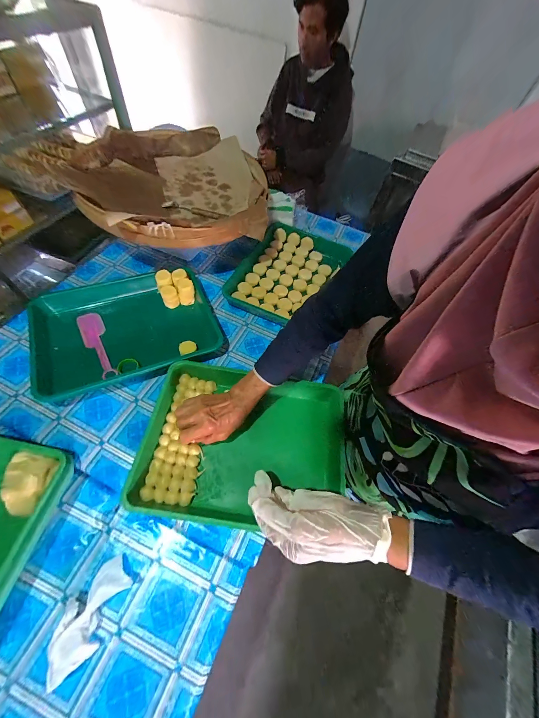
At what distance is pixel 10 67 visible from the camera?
3.037 feet

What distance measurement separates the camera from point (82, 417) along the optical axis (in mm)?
500

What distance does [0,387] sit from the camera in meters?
0.510

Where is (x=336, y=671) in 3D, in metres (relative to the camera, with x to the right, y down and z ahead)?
(0.234, 1.090, 0.903)

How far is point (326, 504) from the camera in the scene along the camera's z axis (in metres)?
0.342

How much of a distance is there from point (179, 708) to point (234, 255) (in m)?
0.892

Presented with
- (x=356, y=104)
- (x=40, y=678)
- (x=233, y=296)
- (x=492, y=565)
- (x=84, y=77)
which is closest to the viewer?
(x=492, y=565)

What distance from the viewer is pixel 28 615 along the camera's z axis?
386 millimetres

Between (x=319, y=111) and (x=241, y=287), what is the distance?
4.293 ft

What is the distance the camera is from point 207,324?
2.281ft

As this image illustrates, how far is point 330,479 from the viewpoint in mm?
486

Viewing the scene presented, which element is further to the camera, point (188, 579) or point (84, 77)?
point (84, 77)

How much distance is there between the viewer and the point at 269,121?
1346mm

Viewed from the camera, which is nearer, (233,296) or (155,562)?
(155,562)

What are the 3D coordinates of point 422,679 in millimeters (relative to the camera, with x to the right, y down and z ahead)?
(534, 1121, 906)

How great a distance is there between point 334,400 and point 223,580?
372mm

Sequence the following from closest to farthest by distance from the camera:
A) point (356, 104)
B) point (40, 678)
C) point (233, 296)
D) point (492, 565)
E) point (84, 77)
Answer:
point (492, 565), point (40, 678), point (233, 296), point (84, 77), point (356, 104)

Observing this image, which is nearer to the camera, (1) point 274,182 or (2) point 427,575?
(2) point 427,575

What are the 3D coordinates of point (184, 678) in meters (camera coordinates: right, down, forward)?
(-0.122, 0.457, 0.371)

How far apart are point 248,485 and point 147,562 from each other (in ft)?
0.658

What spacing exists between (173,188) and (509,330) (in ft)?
2.804

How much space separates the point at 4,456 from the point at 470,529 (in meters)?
0.696

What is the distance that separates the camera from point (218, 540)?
1.427 feet
